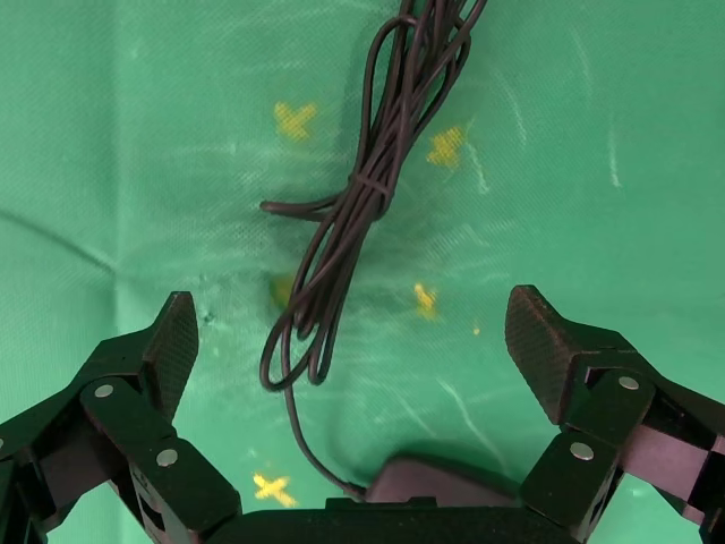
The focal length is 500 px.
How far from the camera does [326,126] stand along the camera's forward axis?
0.15 m

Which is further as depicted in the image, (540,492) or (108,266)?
(108,266)

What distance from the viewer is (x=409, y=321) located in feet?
0.59

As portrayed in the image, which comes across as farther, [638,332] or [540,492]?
[638,332]

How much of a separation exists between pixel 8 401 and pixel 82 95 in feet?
0.32

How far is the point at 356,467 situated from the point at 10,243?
0.14 m

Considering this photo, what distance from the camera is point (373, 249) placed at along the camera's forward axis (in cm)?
16.9

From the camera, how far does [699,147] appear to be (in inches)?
7.47

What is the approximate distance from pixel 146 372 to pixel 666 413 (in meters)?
0.11

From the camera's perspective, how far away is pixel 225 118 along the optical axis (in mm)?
144

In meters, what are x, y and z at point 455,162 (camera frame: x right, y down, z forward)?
(0.030, -0.036, 0.167)

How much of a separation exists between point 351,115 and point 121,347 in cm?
9.5

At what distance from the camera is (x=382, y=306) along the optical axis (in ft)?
0.58

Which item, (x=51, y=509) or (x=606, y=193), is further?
(x=606, y=193)

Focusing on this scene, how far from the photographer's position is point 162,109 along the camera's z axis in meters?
0.14

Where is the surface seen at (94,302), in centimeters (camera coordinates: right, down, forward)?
(-8.4, 0.9, 14.7)

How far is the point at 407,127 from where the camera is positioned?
151 millimetres

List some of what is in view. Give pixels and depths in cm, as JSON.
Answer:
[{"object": "black mouse", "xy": [436, 481], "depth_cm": 19.7}]
